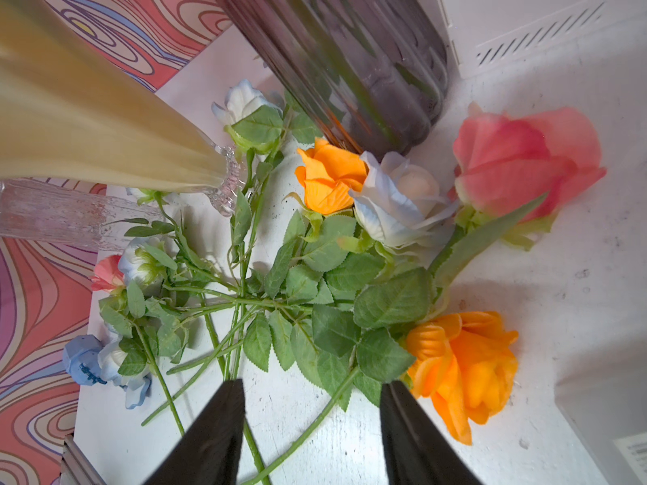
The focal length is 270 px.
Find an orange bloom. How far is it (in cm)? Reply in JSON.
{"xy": [463, 369], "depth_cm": 14.0}
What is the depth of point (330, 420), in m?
0.24
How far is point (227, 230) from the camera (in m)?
0.36
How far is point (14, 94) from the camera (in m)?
0.16
